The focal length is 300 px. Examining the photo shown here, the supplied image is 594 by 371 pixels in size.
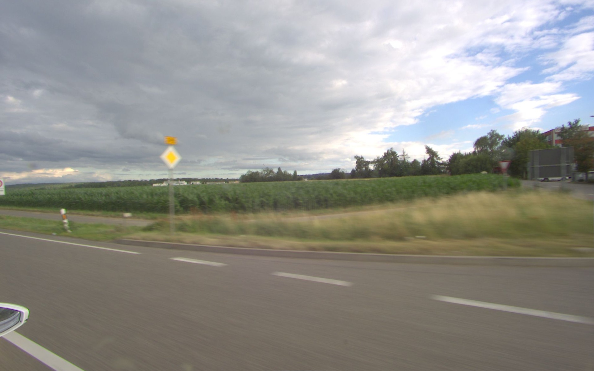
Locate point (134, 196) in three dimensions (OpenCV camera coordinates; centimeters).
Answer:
(-1324, 38, 2462)

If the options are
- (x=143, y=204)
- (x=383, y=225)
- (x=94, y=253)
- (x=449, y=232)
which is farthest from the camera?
(x=143, y=204)

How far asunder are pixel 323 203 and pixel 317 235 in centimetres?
1290

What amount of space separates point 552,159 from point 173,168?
24423 mm

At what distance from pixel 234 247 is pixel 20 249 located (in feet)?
20.7

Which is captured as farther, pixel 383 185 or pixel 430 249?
pixel 383 185

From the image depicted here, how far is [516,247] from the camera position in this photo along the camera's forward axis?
24.0 feet

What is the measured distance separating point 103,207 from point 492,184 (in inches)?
1507

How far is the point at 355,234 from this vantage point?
35.4 feet

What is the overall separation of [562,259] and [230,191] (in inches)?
806

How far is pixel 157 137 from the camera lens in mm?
10005

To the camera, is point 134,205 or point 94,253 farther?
point 134,205

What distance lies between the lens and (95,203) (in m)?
28.2

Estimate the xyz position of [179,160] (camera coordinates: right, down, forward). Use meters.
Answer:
(-4.08, -1.02, 10.54)

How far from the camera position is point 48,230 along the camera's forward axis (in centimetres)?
1339

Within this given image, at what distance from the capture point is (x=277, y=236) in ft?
33.3

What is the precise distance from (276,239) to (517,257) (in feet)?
19.0

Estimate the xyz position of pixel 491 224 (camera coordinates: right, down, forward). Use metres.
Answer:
(5.62, 0.93, 8.79)

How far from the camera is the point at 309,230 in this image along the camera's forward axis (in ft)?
35.6

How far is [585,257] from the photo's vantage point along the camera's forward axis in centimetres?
643

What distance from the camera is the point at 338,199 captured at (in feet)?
77.7

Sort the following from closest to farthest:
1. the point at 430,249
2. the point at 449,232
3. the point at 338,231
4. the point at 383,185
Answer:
the point at 430,249 < the point at 449,232 < the point at 338,231 < the point at 383,185
